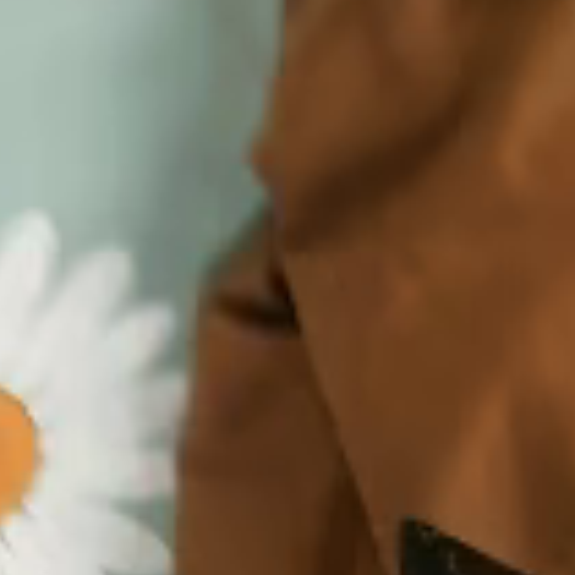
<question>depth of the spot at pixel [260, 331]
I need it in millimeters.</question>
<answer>323 millimeters</answer>
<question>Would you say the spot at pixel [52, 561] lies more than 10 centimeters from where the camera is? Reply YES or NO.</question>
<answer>YES</answer>
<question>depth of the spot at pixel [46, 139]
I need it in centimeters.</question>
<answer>29.4 centimeters</answer>
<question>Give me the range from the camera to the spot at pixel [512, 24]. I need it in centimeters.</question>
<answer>33.5 centimeters</answer>
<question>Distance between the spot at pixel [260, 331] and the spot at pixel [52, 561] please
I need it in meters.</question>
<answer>0.075 meters</answer>
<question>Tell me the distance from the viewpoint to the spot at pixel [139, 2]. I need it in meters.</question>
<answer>0.302 meters</answer>
